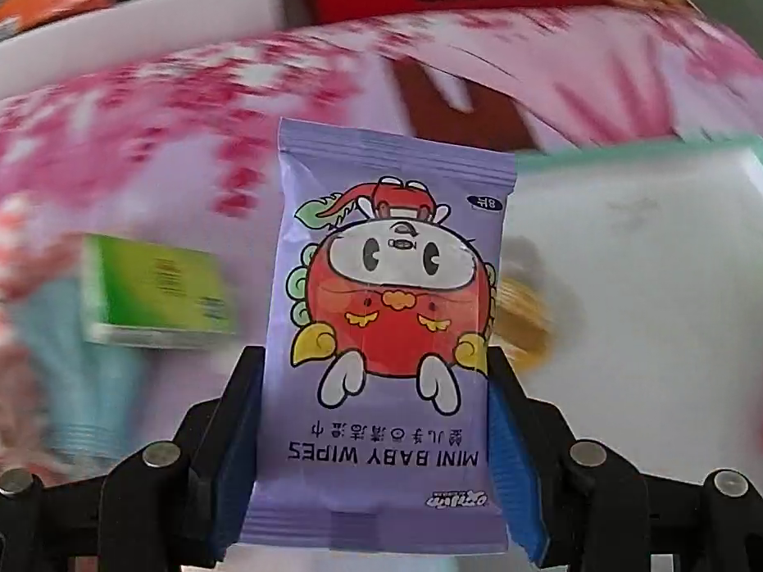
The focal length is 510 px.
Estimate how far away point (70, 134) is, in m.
0.303
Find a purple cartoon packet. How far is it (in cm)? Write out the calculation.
Pixel: (391, 231)
Opposite edges: (268, 331), (485, 350)
Size in the image = √((485 − 268)² + (350 − 331)²) = 218 px
Physical size ≈ 4.6 cm
Depth = focal length × physical size ÷ size in the image = 510 × 4.6 ÷ 218 = 10.8 cm
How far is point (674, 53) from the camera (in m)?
0.377
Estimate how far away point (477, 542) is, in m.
0.093
